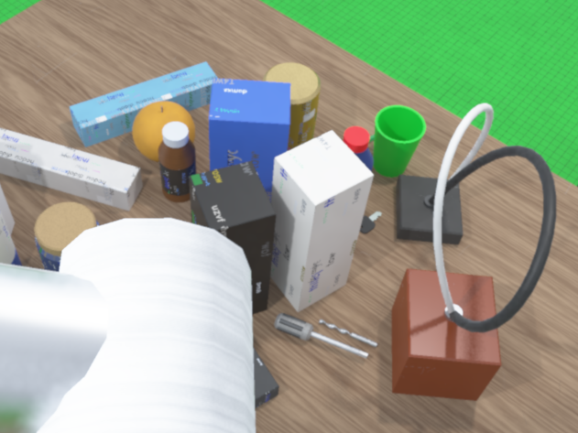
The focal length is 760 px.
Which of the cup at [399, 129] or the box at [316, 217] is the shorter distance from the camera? box
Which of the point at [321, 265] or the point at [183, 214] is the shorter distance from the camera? point at [321, 265]
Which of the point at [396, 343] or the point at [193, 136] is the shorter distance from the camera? point at [396, 343]
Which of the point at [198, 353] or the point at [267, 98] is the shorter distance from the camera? point at [198, 353]
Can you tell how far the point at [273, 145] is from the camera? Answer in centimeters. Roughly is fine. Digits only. 86
